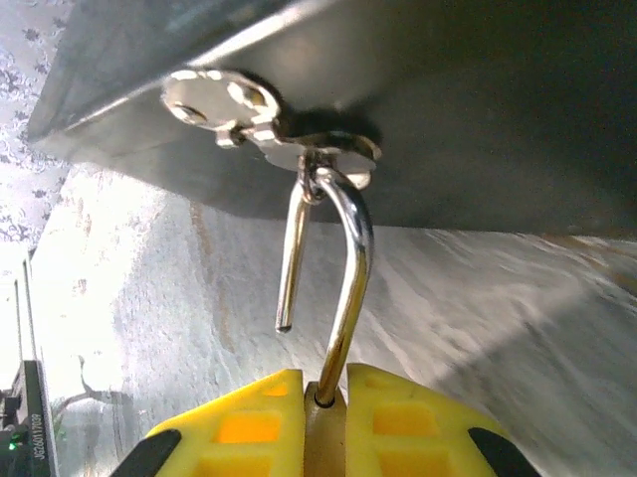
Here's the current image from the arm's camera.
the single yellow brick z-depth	Not visible
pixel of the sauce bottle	No sauce bottle in this image
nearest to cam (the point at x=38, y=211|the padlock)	The padlock
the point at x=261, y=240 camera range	6.6 inches
